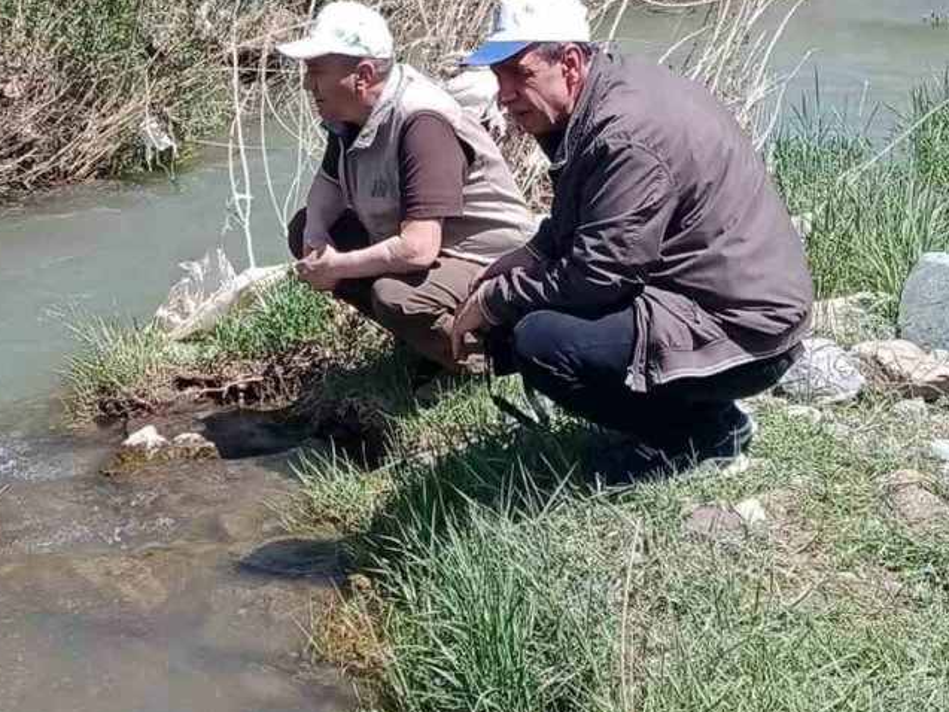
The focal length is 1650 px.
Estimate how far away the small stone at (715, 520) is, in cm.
374.8
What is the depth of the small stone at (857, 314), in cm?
502.7
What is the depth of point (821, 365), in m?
4.523
